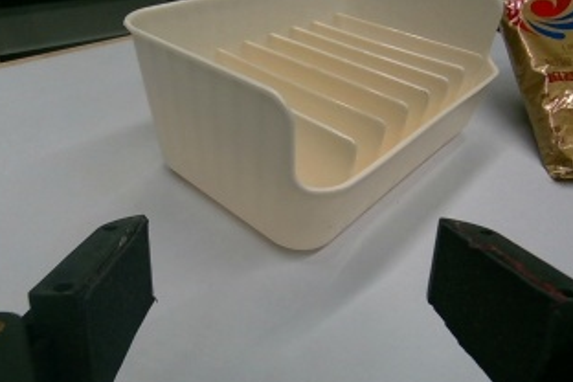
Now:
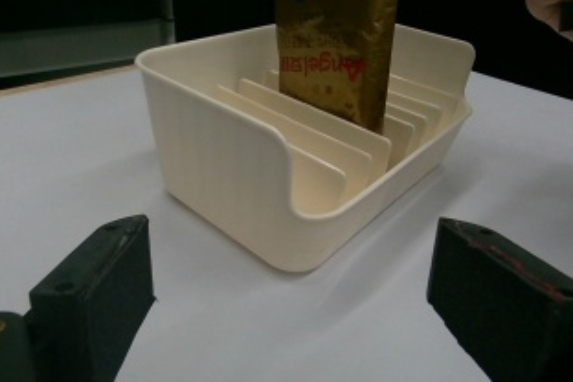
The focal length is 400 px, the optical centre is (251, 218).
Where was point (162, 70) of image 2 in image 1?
[155, 31]
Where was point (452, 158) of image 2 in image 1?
[475, 125]
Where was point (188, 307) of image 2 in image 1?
[186, 289]
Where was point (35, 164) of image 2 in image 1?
[30, 139]
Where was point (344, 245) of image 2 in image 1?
[355, 220]
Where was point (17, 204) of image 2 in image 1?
[10, 181]
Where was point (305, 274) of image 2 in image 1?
[313, 252]
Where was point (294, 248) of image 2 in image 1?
[300, 225]
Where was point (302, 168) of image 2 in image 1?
[309, 136]
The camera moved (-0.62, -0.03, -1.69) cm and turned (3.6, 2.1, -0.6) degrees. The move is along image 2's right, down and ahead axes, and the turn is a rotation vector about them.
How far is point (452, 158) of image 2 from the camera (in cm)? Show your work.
In image 1: (475, 125)
Lens distortion: small
Without the rotation = (475, 125) rotated by (-3.6, -2.1, 0.6) degrees = (454, 155)
Parallax in y = 155 - 158 = -3 px, too small to triangulate
Depth by eye ~ 35.3 cm
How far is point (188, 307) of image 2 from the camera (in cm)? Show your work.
In image 1: (186, 289)
Lens distortion: small
Without the rotation = (186, 289) rotated by (-3.6, -2.1, 0.6) degrees = (169, 315)
Parallax in x = 169 - 188 = -19 px
Pixels from centre = 169 - 251 = -82 px
Depth = (focal length * move right - pixels from centre * move ahead) / parallax = (400 * (-0.62) - (-82) * (-1.69)) / (-19) = (-248 - 138.58) / (-19) = -386.58 / (-19) = 20.3 cm
